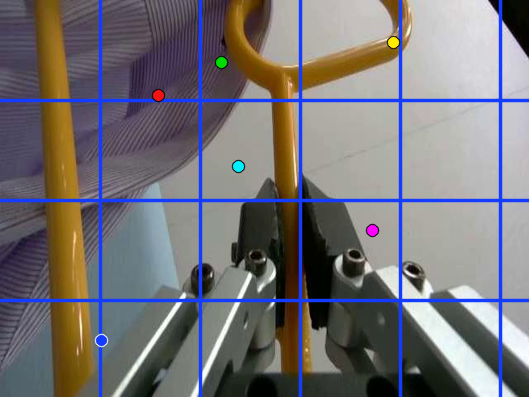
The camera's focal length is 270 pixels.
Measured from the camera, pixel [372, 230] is 642 millimeters away.
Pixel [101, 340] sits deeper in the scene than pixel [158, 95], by 239 millimeters.
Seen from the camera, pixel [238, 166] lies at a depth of 680 millimeters.
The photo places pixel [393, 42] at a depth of 156 millimeters.
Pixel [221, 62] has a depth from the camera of 180 millimeters.
